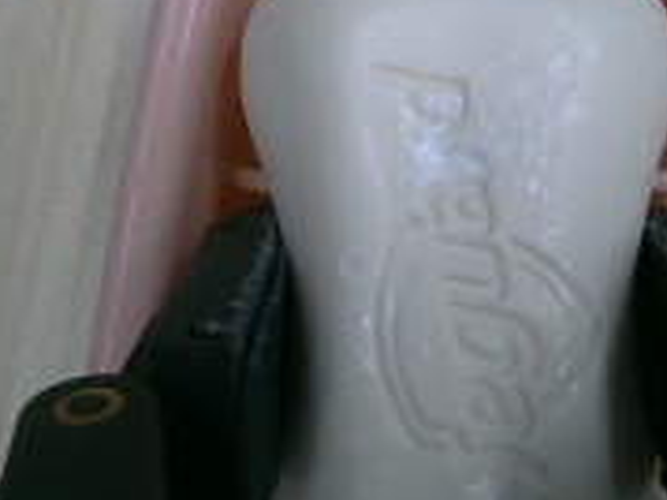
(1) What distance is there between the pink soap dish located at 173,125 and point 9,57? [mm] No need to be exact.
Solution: about 48 mm
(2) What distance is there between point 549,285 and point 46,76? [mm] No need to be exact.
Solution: about 95 mm
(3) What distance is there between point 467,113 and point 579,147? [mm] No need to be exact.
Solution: about 11 mm
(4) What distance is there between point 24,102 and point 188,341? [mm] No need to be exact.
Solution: about 81 mm
